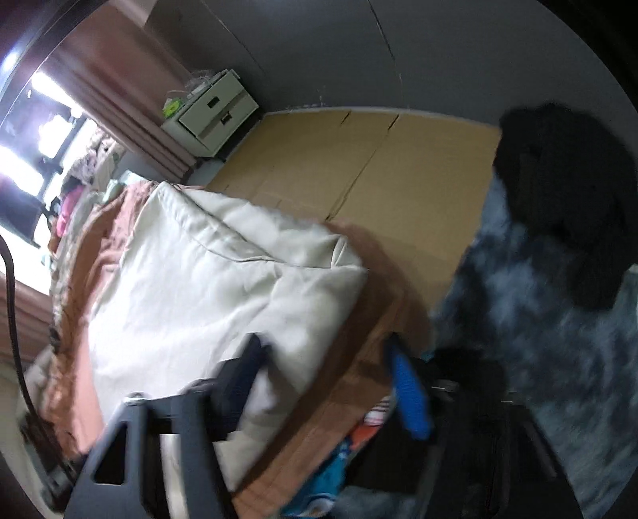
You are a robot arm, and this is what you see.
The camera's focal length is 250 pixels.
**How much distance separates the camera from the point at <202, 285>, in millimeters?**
190 millimeters

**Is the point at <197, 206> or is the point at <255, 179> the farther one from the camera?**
the point at <255, 179>

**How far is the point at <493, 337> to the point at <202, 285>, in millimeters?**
570 millimeters

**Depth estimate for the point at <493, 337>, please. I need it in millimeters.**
449 millimeters

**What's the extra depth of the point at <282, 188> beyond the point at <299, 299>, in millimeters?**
803 millimeters

